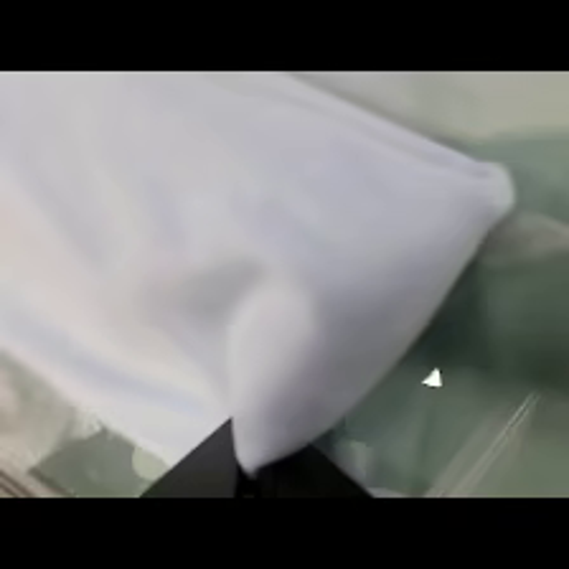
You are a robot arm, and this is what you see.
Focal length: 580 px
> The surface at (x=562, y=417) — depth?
It's about 0.13 meters away.
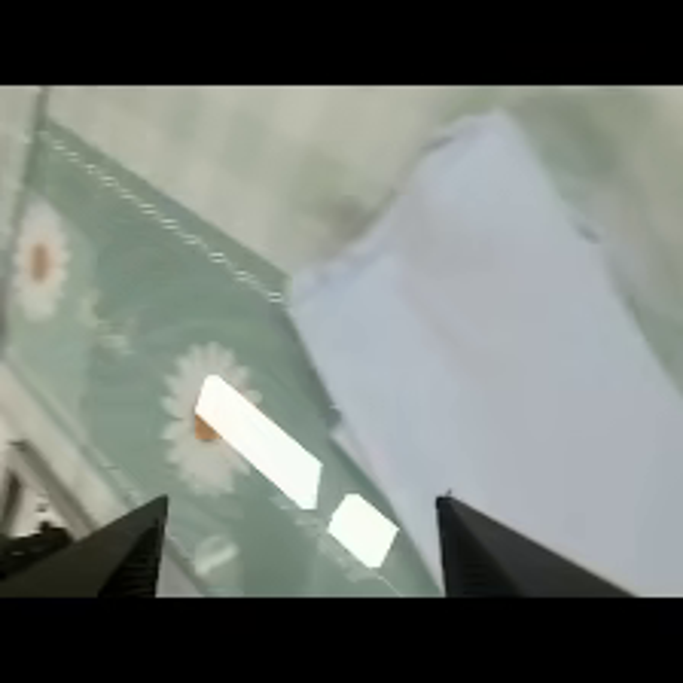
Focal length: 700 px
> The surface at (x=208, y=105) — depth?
It's about 0.49 meters away.
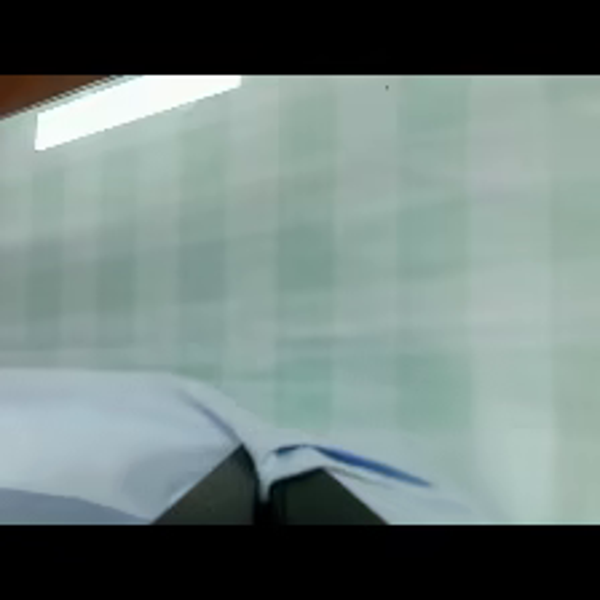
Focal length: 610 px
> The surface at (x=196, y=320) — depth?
It's about 0.41 meters away.
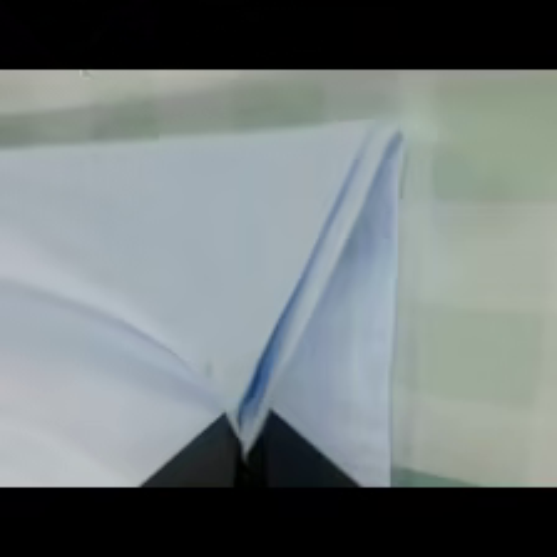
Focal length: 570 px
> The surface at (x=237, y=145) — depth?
It's about 0.24 meters away.
